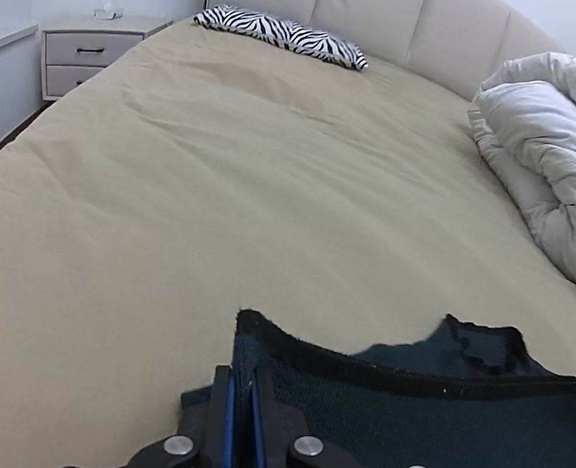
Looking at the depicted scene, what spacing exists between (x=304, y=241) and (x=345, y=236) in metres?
0.047

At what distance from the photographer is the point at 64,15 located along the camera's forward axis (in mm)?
1297

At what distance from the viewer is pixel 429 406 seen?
212 millimetres

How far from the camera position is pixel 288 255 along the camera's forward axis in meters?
0.298

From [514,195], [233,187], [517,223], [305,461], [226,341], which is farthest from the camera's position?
[514,195]

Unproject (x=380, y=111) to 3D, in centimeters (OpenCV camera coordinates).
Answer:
(20.8, -27.0, 74.6)

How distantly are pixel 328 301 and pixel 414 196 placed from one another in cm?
26.3

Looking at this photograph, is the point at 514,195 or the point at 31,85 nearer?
the point at 514,195

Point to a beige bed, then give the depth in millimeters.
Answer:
[180,204], 307 millimeters

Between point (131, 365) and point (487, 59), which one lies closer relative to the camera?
point (131, 365)

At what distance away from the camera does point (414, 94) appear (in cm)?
106.8

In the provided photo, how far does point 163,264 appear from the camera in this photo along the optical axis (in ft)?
0.819

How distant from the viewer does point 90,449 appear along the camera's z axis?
0.456ft

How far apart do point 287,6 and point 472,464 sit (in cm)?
145.7

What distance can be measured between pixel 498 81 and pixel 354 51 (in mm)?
480

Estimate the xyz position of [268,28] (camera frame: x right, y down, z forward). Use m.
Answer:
(-0.039, -0.669, 1.034)

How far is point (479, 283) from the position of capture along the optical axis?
14.36 inches

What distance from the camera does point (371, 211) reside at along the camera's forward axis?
0.395 metres
